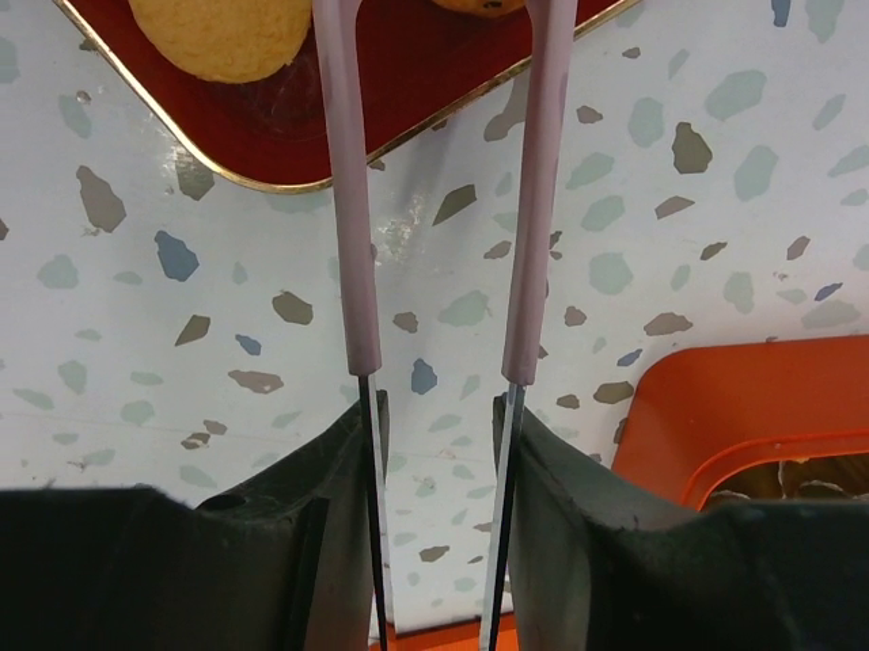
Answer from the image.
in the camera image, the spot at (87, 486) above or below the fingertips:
below
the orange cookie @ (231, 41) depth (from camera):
0.130 meters
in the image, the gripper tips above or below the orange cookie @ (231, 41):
below
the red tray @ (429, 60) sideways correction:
left: 0.003 meters
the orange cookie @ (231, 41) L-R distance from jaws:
left: 0.051 meters
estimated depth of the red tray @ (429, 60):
0.144 meters
